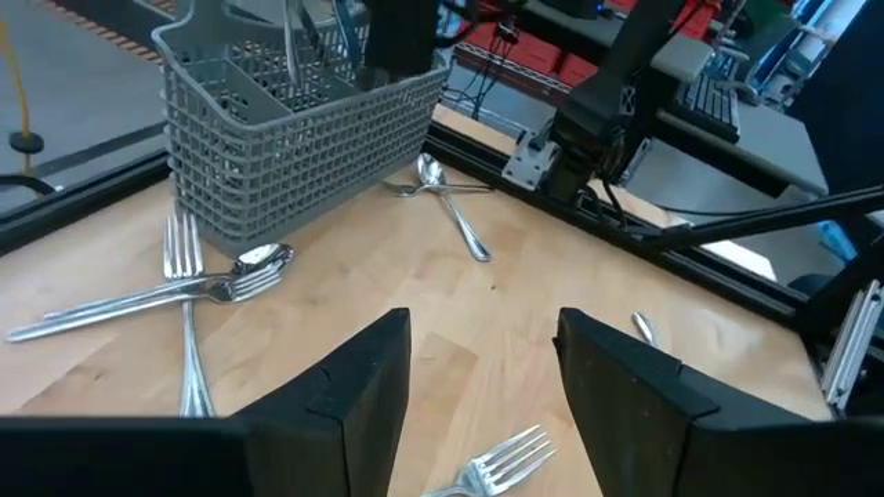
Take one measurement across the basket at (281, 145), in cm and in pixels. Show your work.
Physical span ≈ 19.7 cm
Edges: (267, 242), (304, 32)
Apparent span = √((304 - 267)² + (242 - 32)²) = 213 px
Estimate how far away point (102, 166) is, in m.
1.698
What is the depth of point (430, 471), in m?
0.305
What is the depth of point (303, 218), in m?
0.438
